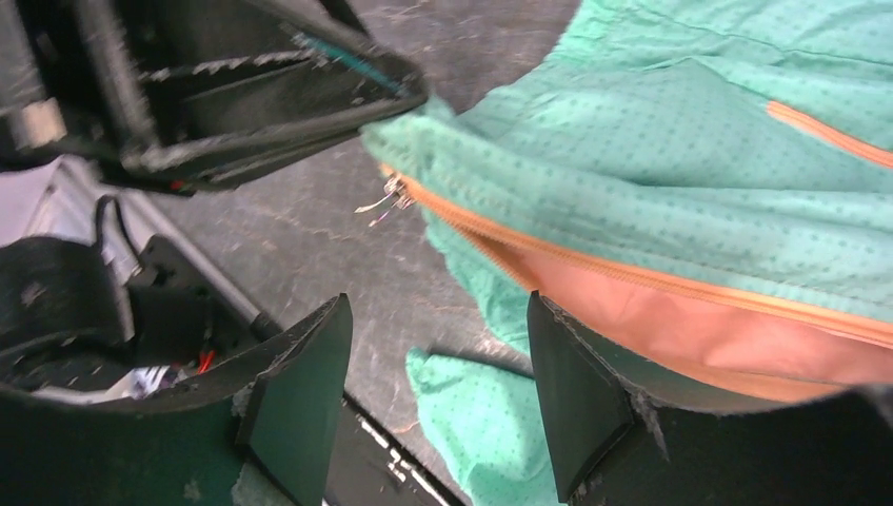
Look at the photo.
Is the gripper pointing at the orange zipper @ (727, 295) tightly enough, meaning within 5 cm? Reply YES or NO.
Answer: NO
